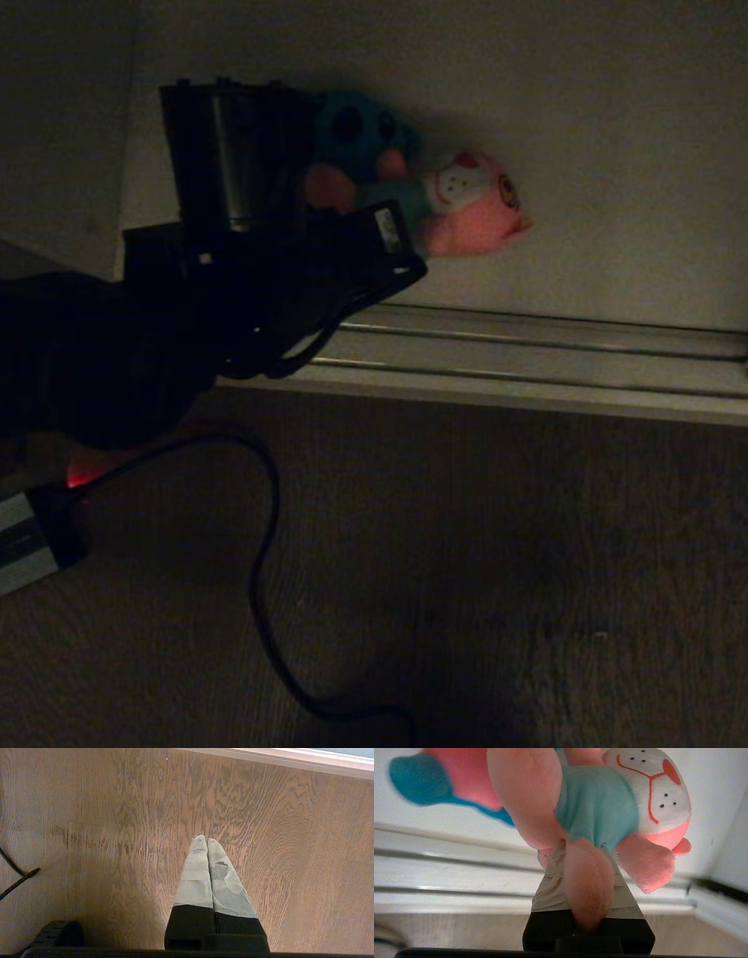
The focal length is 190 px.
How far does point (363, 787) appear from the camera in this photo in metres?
0.52

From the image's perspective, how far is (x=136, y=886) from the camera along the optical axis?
0.56 meters

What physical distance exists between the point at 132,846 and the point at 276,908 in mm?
481

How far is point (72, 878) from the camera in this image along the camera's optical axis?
1.799ft

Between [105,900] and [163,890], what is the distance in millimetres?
178

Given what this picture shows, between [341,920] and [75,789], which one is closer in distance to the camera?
[75,789]

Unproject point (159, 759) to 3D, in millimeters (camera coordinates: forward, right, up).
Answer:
(489, -77, 249)

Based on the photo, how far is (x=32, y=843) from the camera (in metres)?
0.53

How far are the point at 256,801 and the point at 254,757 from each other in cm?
11.2

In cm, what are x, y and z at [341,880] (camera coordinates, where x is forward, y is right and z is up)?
(57.4, 47.6, -8.5)

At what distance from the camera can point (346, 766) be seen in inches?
17.96

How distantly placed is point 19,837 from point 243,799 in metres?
0.64

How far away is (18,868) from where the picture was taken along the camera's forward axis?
21.22 inches

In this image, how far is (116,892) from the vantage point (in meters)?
0.56

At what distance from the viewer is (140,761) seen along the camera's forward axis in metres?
0.49

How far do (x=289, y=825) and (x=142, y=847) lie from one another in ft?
1.39

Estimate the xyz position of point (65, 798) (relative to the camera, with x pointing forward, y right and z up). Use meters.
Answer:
(0.504, -0.333, 0.152)

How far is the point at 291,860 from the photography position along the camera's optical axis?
1.821 feet

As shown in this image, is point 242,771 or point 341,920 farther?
point 341,920

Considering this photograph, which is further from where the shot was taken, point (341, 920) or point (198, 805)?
point (341, 920)

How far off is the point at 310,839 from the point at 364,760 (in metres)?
0.21
